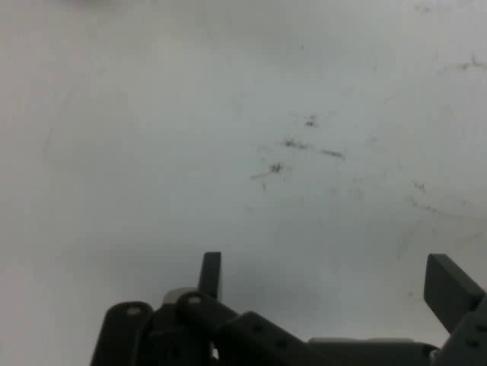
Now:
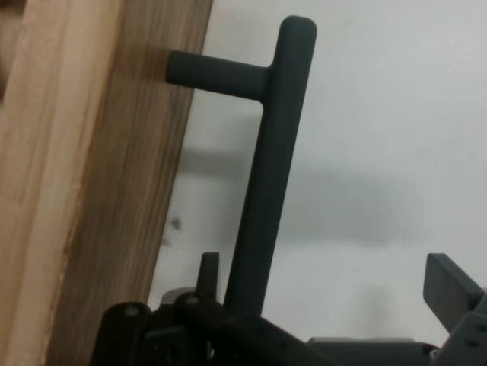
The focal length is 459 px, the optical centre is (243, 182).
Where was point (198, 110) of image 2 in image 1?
out of view
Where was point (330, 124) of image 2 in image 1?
out of view
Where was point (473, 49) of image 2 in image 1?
out of view
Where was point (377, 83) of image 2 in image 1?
out of view
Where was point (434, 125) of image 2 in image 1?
out of view
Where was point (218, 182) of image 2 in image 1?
out of view
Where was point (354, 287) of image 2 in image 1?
out of view
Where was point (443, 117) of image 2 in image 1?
out of view
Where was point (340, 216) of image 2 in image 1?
out of view
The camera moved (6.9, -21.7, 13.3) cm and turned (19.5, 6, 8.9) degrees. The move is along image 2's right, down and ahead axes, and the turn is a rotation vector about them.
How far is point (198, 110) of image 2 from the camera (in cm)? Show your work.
Same point in image 1: out of view, so can't triangulate
Depth by eye ≈ 26.0 cm
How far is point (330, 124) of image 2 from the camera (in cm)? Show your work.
Same point in image 1: out of view, so can't triangulate
Depth by eye ≈ 25.4 cm
